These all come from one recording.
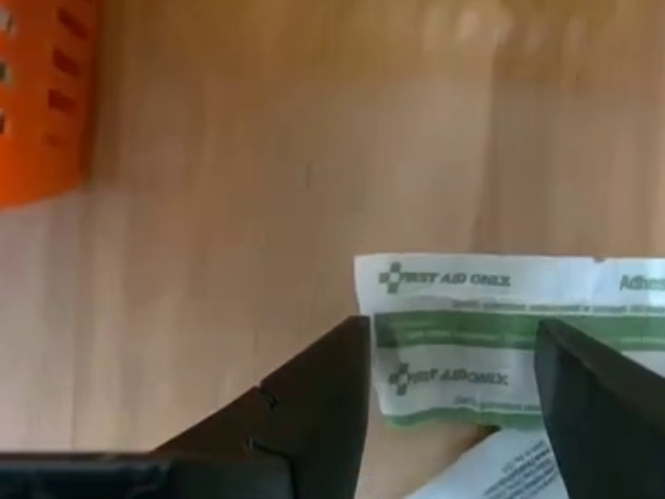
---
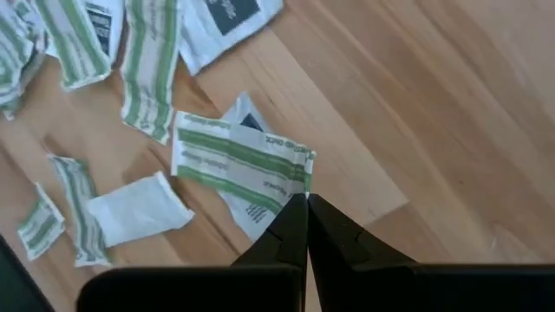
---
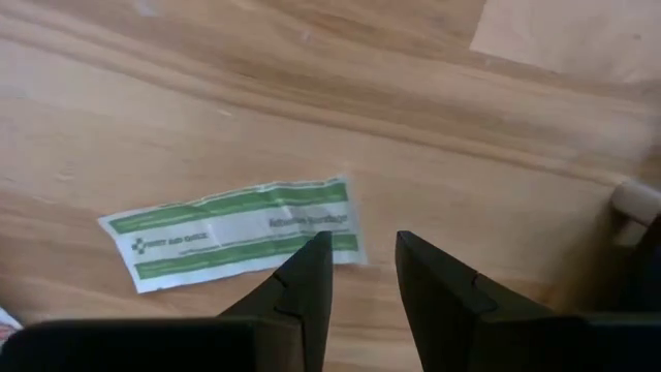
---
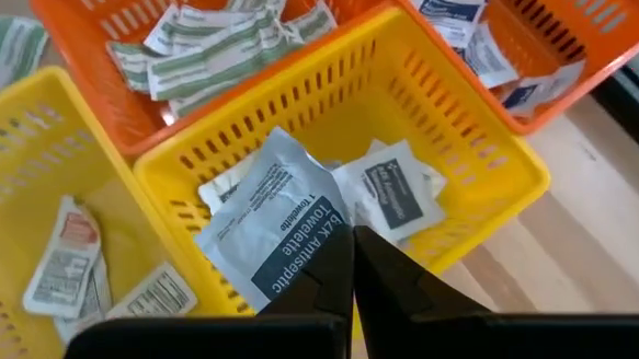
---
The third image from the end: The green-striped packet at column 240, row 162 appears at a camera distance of 13.5 cm.
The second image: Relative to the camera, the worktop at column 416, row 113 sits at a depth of 10.1 cm.
